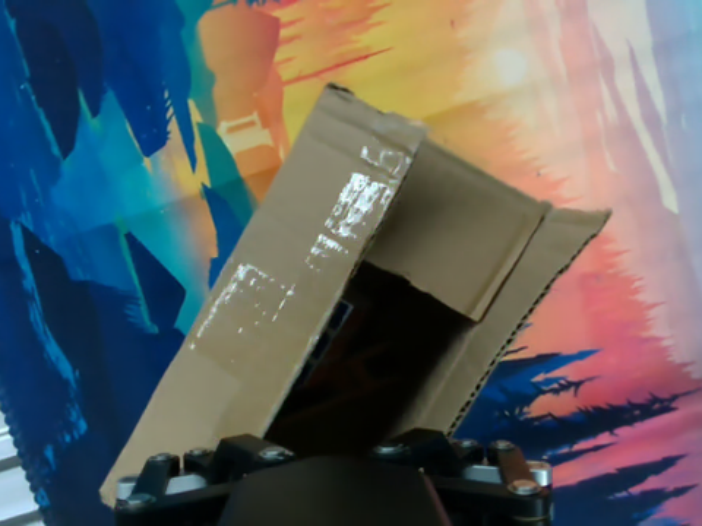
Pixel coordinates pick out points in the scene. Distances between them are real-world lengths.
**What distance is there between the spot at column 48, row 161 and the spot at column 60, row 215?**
3.5 cm.

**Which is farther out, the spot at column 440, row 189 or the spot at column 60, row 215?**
The spot at column 60, row 215.

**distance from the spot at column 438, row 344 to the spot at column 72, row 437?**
25.0 cm.

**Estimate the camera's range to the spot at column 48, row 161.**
42.6 cm.

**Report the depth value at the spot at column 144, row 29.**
41.9 cm.

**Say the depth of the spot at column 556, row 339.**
42.1 cm.

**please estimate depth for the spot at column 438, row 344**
40.0 cm.

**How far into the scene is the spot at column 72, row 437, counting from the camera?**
43.7 cm.

